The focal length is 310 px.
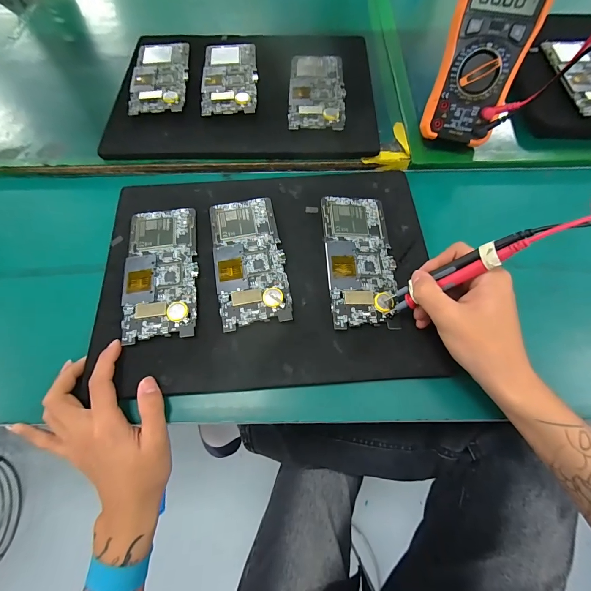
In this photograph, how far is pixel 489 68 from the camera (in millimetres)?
335

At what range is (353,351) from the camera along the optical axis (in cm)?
30.1

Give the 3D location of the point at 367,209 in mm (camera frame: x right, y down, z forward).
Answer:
(82, -99, 358)

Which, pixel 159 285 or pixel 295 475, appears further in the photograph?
pixel 295 475

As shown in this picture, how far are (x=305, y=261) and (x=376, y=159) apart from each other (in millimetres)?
170

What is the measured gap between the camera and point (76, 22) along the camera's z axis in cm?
67.9

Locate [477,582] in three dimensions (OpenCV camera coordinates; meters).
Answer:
(0.185, 0.292, 0.318)

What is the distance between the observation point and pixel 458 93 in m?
0.352

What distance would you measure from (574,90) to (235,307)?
0.499m

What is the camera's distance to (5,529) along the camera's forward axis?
0.860m

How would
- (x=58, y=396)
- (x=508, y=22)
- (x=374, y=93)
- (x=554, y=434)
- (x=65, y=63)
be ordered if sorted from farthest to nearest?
(x=65, y=63) → (x=374, y=93) → (x=508, y=22) → (x=58, y=396) → (x=554, y=434)

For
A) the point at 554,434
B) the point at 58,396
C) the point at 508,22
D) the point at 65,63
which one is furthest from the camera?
the point at 65,63

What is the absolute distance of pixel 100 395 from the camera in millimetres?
267

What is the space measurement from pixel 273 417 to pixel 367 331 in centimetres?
11.9

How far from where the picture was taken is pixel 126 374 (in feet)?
0.966

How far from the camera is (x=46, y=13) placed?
0.648m

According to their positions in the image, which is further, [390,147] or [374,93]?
[374,93]

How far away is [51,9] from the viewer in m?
0.645

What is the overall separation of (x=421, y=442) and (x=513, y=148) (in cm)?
38.5

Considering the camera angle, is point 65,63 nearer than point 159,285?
No

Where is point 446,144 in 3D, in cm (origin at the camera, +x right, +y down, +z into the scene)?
(19.0, -19.1, 39.5)

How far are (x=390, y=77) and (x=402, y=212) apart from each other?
9.48 inches

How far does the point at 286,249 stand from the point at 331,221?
2.28 inches
